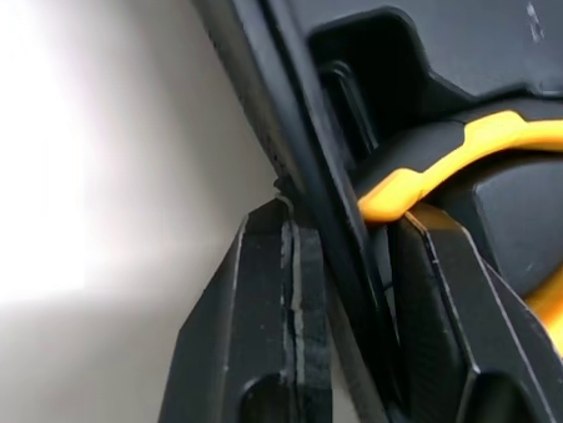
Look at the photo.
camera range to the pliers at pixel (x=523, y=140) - 9.3 cm
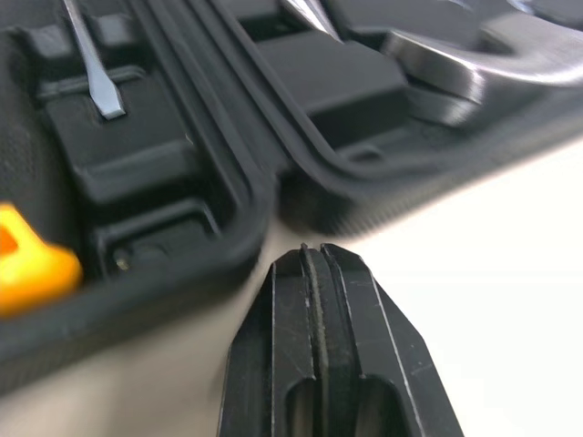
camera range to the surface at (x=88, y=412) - 7.2 cm
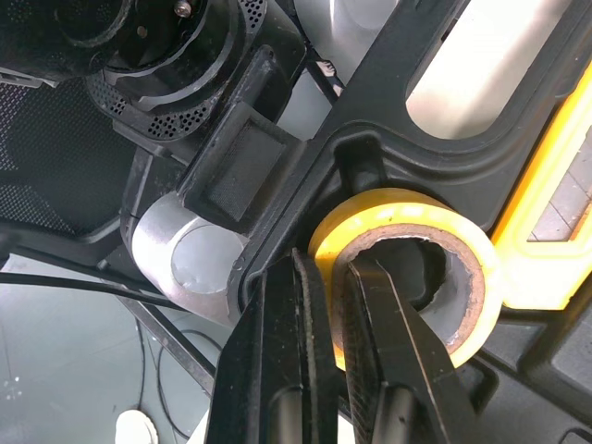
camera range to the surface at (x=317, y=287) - 7.6 cm
